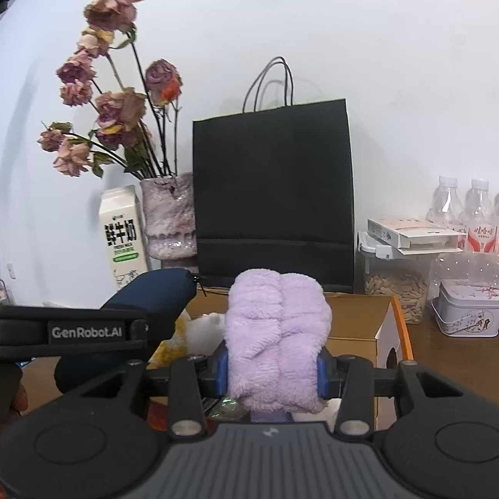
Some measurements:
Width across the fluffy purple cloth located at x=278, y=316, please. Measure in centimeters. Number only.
4.3

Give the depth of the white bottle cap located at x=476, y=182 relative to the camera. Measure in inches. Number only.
14.2

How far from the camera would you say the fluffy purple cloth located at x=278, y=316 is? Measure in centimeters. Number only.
13.0

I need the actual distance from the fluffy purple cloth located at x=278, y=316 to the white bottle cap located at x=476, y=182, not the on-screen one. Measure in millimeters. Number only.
442

